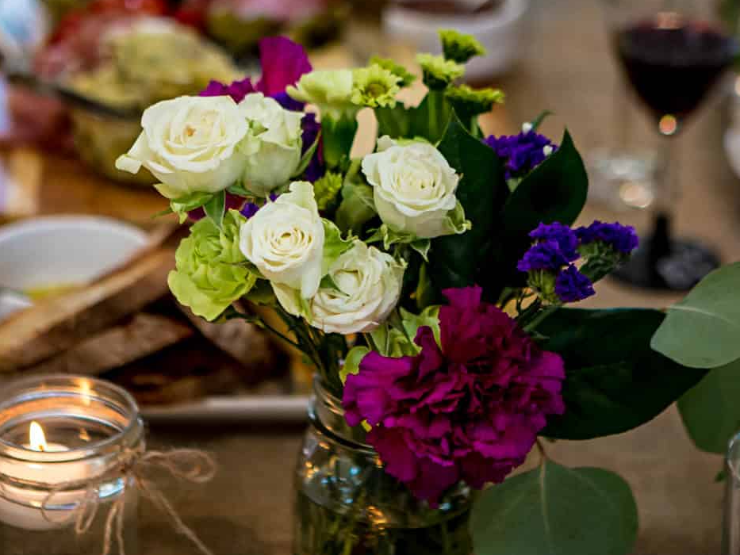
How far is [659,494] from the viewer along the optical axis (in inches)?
34.5

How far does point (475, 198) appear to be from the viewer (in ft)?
2.06

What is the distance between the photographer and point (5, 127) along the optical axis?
3.98 feet

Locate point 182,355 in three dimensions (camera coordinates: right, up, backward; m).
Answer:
(-0.11, -0.05, -0.88)

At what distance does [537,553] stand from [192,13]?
2.74 ft

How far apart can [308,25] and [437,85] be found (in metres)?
0.72

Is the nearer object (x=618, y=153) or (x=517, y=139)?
(x=517, y=139)

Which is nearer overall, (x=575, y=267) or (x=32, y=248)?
(x=575, y=267)

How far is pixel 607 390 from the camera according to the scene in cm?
65

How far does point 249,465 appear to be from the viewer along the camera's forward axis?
871 mm

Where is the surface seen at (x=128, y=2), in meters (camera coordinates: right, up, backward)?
(-0.23, 0.26, -1.37)

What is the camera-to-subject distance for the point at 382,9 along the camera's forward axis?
132 centimetres

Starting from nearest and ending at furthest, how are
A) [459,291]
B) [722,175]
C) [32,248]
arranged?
[459,291] < [32,248] < [722,175]

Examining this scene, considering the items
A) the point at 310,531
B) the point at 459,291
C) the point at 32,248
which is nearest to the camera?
the point at 459,291

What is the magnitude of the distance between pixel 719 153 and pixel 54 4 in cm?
65

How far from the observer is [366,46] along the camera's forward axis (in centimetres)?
133

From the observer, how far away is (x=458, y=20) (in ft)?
4.64

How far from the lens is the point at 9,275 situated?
987mm

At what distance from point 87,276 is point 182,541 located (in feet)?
0.87

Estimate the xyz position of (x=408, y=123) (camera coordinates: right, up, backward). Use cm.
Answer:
(2, 7, -66)

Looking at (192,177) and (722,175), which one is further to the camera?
(722,175)

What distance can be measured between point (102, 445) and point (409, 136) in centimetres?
21

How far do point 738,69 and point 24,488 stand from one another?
0.88 meters
